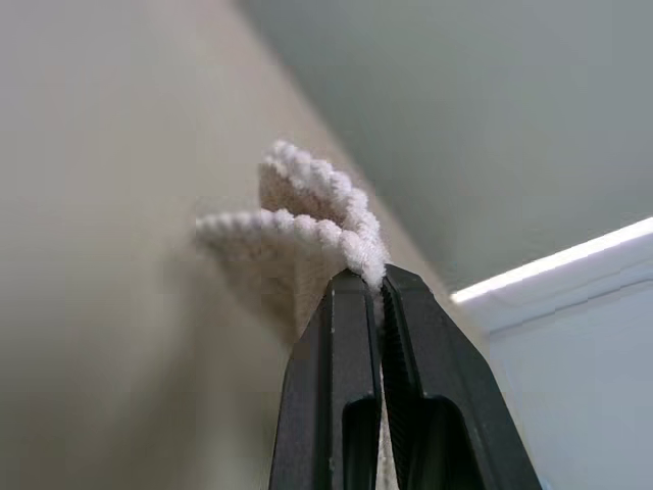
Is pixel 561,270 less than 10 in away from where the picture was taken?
no

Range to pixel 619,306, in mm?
That's 855 mm.

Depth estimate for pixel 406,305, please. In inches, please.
3 in.

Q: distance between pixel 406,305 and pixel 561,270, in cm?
Estimated: 92 cm.

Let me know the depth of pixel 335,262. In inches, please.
That's 4 in.

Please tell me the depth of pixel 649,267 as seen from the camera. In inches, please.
33 in from the camera.

